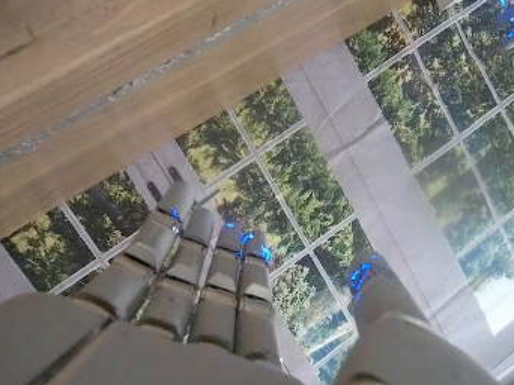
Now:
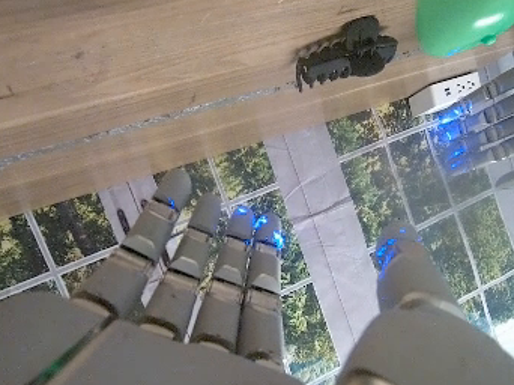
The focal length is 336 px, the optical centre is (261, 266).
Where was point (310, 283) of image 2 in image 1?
[355, 219]
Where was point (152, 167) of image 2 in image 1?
[172, 130]
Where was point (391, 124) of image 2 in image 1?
[417, 24]
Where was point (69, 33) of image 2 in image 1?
out of view
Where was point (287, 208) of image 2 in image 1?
[319, 144]
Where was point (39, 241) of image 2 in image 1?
[80, 230]
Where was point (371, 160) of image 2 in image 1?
[401, 71]
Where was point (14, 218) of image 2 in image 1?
[50, 213]
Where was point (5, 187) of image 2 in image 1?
[39, 173]
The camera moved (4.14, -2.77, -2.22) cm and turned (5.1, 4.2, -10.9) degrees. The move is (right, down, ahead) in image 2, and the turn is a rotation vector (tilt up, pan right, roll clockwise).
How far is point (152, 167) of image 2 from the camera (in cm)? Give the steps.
Same point in image 1: (172, 130)
Lens distortion: small, but non-square pixels can throw off triangulation
Estimated depth ≈ 56.4 cm
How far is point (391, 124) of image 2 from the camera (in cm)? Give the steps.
Same point in image 1: (417, 24)
Lens distortion: small, but non-square pixels can throw off triangulation
Estimated depth ≈ 75.0 cm
